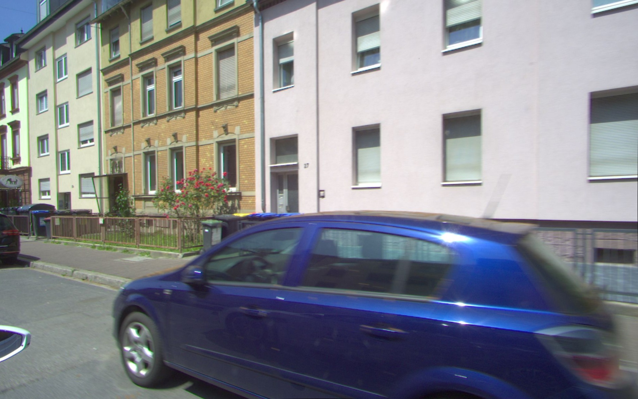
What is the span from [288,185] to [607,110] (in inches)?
319

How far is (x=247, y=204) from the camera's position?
11.6 metres

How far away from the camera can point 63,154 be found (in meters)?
20.6

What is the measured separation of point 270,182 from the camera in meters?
10.9

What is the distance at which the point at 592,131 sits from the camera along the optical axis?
6634 millimetres

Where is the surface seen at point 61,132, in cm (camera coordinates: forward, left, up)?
(2021, 1597, 435)

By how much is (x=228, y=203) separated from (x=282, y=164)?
8.78 ft

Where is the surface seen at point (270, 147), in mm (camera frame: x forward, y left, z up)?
(10842, 1636, 1851)

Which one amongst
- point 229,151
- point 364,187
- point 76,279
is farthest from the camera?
point 229,151

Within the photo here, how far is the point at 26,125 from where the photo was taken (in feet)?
75.5

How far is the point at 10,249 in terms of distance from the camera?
28.0 ft

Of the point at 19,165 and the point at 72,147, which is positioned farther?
the point at 19,165

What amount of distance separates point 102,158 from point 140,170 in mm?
3821

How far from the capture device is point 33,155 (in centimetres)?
2276

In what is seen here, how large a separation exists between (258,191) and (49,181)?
18968 millimetres

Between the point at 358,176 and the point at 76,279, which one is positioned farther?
the point at 358,176

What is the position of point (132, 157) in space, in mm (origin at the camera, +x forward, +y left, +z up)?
(15701, 8986, 2215)

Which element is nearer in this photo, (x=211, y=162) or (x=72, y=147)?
(x=211, y=162)

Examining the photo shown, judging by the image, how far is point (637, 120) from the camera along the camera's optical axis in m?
6.26

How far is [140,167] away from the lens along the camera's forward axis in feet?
49.7

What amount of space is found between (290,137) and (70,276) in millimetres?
6776

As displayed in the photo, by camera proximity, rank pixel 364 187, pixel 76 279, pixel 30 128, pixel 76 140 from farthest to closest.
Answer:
1. pixel 30 128
2. pixel 76 140
3. pixel 364 187
4. pixel 76 279

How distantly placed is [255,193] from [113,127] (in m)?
10.3
